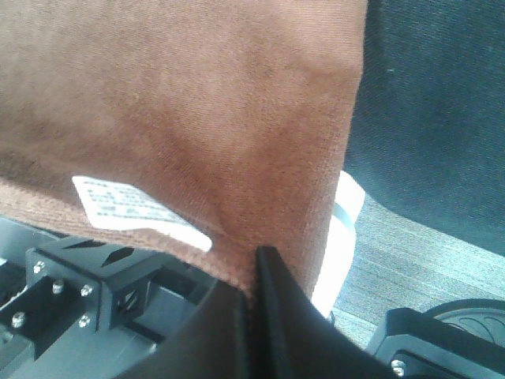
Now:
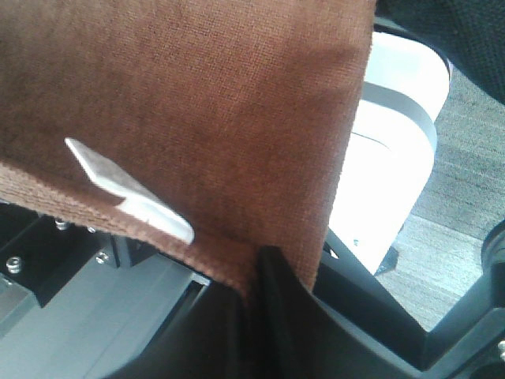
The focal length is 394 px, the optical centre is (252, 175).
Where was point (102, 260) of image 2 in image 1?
[84, 324]
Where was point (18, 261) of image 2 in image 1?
[22, 316]
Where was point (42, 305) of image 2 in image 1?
[35, 358]
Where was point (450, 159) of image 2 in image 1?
[371, 258]
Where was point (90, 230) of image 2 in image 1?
[82, 292]
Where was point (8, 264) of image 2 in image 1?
[14, 318]
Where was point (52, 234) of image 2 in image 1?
[47, 296]
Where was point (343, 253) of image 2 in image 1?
hidden
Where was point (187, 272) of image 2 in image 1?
[147, 344]
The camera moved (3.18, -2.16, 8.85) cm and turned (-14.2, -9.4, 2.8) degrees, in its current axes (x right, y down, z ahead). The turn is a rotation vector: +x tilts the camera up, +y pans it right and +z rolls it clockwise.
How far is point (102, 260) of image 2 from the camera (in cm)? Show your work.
Match in image 1: (84, 324)
Lens distortion: small
Corrected for the turn = (84, 324) rotated by (14.2, 9.4, -2.8) degrees = (168, 221)
Shift in x = 168 - 102 = 66 px
Pixels from centre = 168 - 252 = -84 px
Depth = (focal length * move right - pixels from centre * move ahead) / shift = (394 * 3.18 - (-84) * 8.85) / 66 = (1252.92 - (-743.4)) / 66 = 1996.32 / 66 = 30.2 cm
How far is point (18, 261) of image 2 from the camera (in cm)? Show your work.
Match in image 1: (22, 316)
Lens distortion: small
Corrected for the turn = (22, 316) rotated by (14.2, 9.4, -2.8) degrees = (115, 215)
Shift in x = 115 - 18 = 97 px
Pixels from centre = 115 - 252 = -137 px
Depth = (focal length * move right - pixels from centre * move ahead) / shift = (394 * 3.18 - (-137) * 8.85) / 97 = (1252.92 - (-1212.45)) / 97 = 2465.37 / 97 = 25.4 cm
